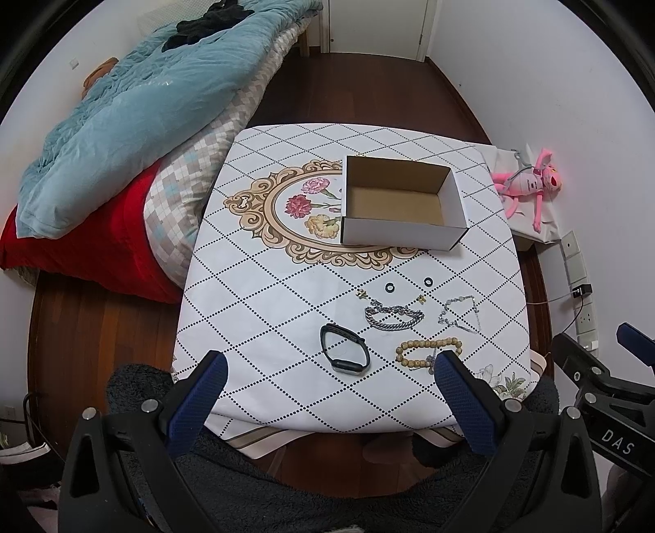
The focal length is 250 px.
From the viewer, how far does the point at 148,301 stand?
79.1cm

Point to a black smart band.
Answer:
(345, 353)

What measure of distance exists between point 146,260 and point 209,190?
20.1 cm

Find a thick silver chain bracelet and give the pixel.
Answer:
(394, 318)

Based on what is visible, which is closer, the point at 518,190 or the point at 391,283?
the point at 391,283

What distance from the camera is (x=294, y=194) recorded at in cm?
40.7

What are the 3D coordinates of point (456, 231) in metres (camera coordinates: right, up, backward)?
(0.177, 0.065, -0.315)

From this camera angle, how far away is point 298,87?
1.284m

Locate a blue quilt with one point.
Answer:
(134, 110)

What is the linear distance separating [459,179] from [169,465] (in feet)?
1.786

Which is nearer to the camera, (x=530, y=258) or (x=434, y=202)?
(x=434, y=202)

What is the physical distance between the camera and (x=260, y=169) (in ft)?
1.407

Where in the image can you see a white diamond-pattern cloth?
(261, 295)

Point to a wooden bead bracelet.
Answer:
(427,349)

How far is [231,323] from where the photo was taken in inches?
13.00

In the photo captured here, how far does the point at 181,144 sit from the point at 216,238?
0.906 feet

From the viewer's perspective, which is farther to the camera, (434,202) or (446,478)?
(434,202)

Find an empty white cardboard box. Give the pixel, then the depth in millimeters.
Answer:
[403, 233], 332 millimeters

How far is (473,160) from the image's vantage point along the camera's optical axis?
0.447 m

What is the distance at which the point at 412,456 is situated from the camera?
18.28 inches

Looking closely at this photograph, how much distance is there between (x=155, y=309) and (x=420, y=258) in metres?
0.912

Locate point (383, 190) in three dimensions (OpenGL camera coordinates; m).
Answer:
(0.093, 0.152, -0.407)

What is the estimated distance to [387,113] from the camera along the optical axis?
117.1cm
